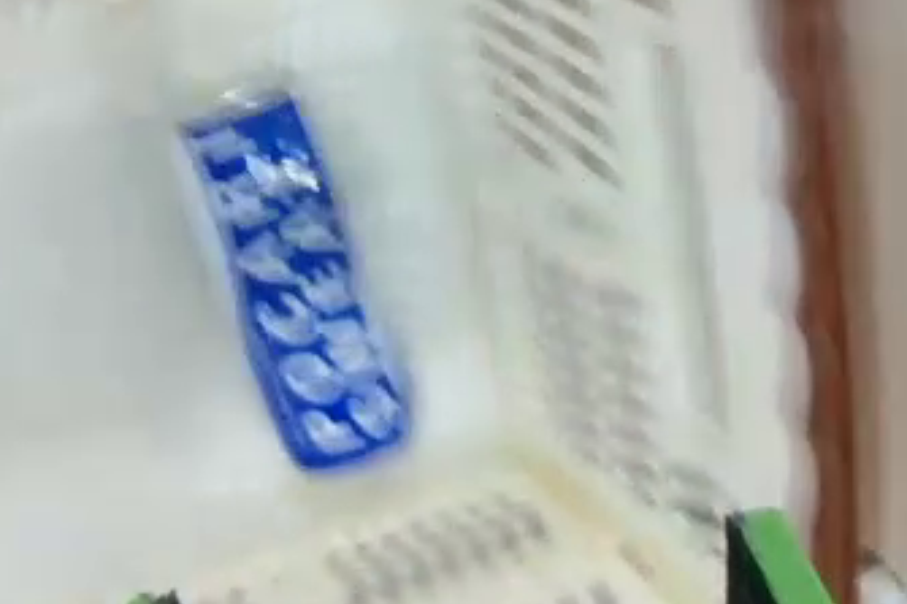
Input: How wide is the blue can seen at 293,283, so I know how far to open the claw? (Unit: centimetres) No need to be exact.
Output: 4 centimetres
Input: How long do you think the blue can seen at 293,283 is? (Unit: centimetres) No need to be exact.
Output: 12 centimetres
